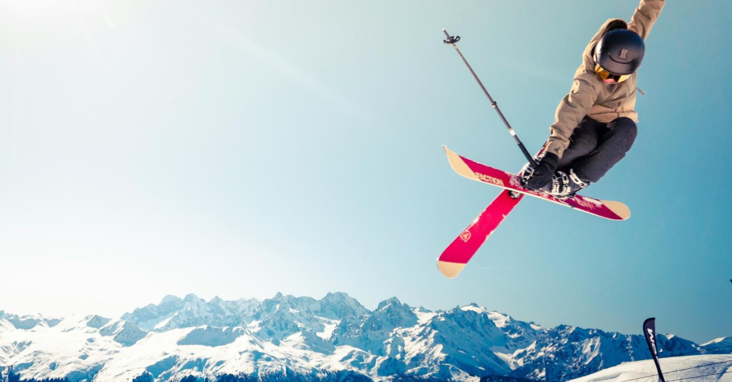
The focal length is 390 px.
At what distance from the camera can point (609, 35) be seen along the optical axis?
4.27 m

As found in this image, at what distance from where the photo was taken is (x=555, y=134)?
4.76 m

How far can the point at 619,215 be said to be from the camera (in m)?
8.07

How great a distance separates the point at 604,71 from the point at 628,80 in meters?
0.56

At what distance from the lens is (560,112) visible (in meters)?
4.79

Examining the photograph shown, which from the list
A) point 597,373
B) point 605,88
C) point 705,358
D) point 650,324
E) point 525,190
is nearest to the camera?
point 605,88

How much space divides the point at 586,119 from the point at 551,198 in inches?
72.1

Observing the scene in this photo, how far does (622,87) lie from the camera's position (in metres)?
4.84

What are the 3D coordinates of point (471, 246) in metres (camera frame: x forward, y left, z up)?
(7.05, -1.94, -1.02)

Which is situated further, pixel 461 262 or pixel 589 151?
pixel 461 262

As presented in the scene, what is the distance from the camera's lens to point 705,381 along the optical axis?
127 ft

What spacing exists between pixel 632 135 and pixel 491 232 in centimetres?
289

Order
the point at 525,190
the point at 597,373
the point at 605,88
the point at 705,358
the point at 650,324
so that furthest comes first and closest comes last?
the point at 597,373 → the point at 705,358 → the point at 650,324 → the point at 525,190 → the point at 605,88

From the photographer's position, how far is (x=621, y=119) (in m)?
5.12

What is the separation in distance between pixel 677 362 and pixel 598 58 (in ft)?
205

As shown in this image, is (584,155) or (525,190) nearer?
(584,155)

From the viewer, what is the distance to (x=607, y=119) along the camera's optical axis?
5.19 m

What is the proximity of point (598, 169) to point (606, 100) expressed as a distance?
37.0 inches

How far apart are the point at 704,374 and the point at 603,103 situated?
51626 millimetres

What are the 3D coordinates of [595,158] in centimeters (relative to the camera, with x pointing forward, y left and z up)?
(524, -313, 45)

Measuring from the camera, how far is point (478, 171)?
6.50 meters

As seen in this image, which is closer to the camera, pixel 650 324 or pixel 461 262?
pixel 461 262

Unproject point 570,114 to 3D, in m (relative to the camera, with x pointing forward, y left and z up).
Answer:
(4.72, -2.50, 0.94)
